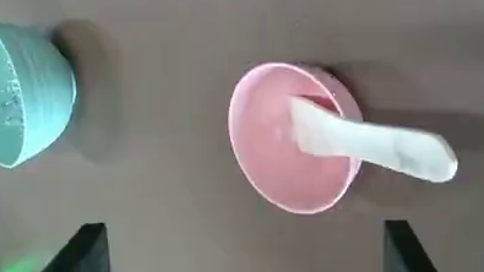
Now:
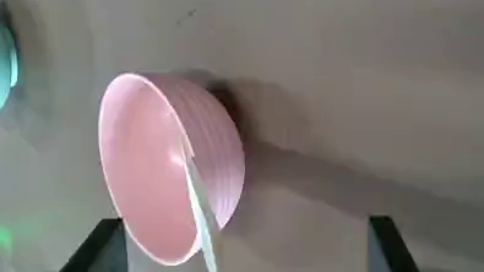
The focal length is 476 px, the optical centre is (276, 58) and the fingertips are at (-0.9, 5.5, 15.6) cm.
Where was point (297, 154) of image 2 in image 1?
[411, 112]
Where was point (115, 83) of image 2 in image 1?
[253, 73]
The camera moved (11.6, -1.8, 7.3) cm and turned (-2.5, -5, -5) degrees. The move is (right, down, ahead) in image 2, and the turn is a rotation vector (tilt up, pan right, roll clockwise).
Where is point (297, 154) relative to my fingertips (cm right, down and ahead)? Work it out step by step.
Same point in image 1: (411, 112)
Lens distortion: small
With the camera's turn undone = (411, 112) rotated by (2.5, 5, 5) degrees = (452, 106)
Shift in x = 452 − 297 = 155 px
Pixels from centre = 452 − 276 = 176 px
Depth = (focal length × move right − pixels from centre × move ahead) / shift = (476 × 11.6 − 176 × 7.3) / 155 = (5521.6 − 1284.8) / 155 = 4236.8 / 155 = 27.3 cm
Right of the camera = (x − centre x) × depth / focal length = (297 − 276) × 27.3 / 476 = 1.2 cm
Down from the camera = (y − centre y) × depth / focal length = (154 − 58) × 27.3 / 476 = 5.5 cm
From the fingertips = (right, down, depth) − fingertips = (1.2, 5.5, 27.3) − (-0.9, 5.5, 15.6) = (2.1, 0.0, 11.7) cm
Between the fingers? no
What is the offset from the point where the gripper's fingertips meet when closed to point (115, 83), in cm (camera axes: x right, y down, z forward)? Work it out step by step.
Same point in image 1: (253, 73)
Lens distortion: small
With the camera's turn undone = (253, 73) rotated by (2.5, 5, 5) degrees = (294, 52)
Shift in x = 294 − 115 = 179 px
Pixels from centre = 294 − 276 = 18 px
Depth = (focal length × move right − pixels from centre × move ahead) / shift = (476 × 11.6 − 18 × 7.3) / 179 = (5521.6 − 131.4) / 179 = 5390.2 / 179 = 30.1 cm
Right of the camera = (x − centre x) × depth / focal length = (115 − 276) × 30.1 / 476 = -10.2 cm
Down from the camera = (y − centre y) × depth / focal length = (83 − 58) × 30.1 / 476 = 1.6 cm
From the fingertips = (right, down, depth) − fingertips = (-10.2, 1.6, 30.1) − (-0.9, 5.5, 15.6) = (-9.3, -3.9, 14.5) cm
Between the fingers? no
